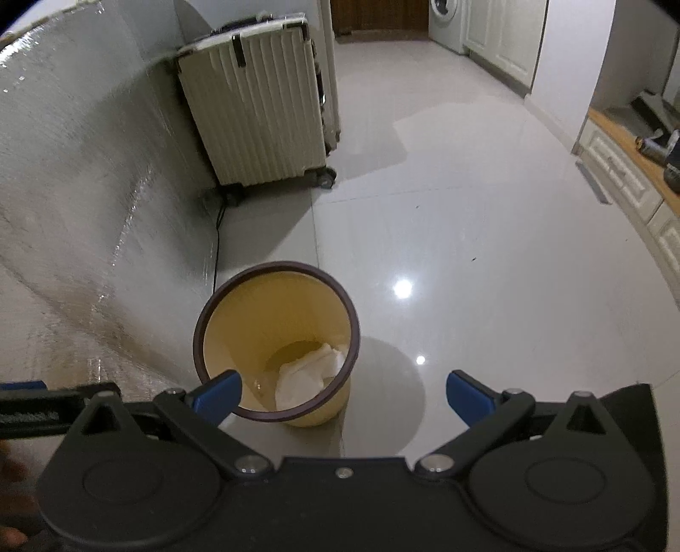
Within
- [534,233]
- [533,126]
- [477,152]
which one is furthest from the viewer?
[533,126]

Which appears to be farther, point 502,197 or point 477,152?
point 477,152

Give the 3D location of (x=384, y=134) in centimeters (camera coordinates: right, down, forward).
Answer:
(15.0, -63.3, 113.1)

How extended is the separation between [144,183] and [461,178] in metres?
0.931

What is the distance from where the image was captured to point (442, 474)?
0.172ft

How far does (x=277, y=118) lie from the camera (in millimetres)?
743

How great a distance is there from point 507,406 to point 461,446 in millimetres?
26

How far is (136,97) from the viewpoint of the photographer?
420 mm

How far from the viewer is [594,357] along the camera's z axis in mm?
616

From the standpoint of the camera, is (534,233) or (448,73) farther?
(448,73)

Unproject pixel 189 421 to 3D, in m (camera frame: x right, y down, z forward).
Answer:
(-0.040, 0.033, 0.069)

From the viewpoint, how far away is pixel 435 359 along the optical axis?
2.190 ft

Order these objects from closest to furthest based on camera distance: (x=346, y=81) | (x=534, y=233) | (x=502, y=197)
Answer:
(x=534, y=233)
(x=502, y=197)
(x=346, y=81)

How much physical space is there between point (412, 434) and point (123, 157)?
2.476 feet

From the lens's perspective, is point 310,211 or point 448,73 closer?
point 310,211

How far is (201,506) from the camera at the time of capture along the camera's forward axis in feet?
0.134

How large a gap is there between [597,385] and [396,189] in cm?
81.8

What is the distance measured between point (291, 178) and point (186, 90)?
0.483 metres

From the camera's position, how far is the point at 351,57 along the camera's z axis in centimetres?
175.8

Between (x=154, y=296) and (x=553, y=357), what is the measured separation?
0.872 meters

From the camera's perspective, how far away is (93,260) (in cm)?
33.5

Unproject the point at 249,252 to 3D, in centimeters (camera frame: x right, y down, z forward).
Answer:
(-27.4, -12.0, 85.6)

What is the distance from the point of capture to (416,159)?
1.034 metres
